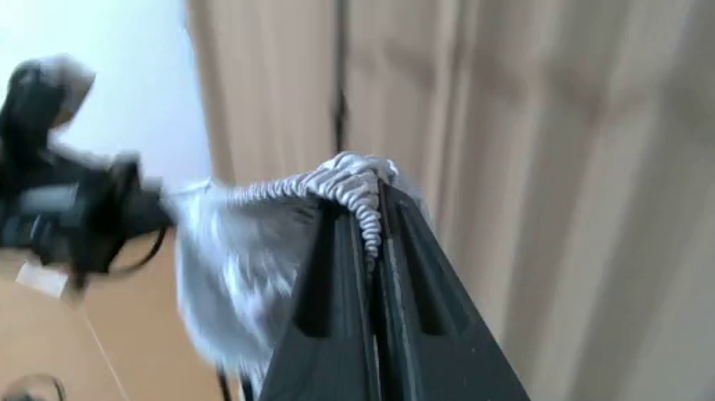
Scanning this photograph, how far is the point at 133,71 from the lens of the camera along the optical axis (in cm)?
182.2

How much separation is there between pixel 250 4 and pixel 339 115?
40.9 cm

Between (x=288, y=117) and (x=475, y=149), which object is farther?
(x=288, y=117)

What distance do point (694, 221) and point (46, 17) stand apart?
2.017 meters

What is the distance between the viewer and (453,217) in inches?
40.43

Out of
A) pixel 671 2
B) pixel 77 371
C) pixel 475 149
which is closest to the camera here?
pixel 671 2

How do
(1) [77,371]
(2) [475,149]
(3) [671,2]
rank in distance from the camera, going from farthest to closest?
1. (1) [77,371]
2. (2) [475,149]
3. (3) [671,2]

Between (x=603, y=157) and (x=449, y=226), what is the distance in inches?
13.75

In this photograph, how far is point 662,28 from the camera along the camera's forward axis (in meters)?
0.689

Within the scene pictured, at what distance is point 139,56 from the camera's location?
1802 millimetres

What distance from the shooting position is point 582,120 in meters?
0.784

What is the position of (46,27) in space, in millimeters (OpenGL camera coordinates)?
(-1153, 645, -1622)

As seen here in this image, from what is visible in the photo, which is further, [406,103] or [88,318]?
[88,318]

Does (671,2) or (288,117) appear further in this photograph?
(288,117)

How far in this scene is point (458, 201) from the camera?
3.290 ft

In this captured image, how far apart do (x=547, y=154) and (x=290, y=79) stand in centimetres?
69.8

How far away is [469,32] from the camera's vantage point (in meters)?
0.839

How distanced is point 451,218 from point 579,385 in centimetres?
47.1

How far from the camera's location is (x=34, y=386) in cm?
117.8

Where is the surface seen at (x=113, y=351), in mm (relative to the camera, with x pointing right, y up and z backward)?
(-728, -451, -1291)

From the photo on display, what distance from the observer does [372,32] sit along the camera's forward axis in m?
0.991

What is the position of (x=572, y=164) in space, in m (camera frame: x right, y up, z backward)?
(0.382, 0.064, -0.825)

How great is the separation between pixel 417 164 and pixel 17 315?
4.597 feet
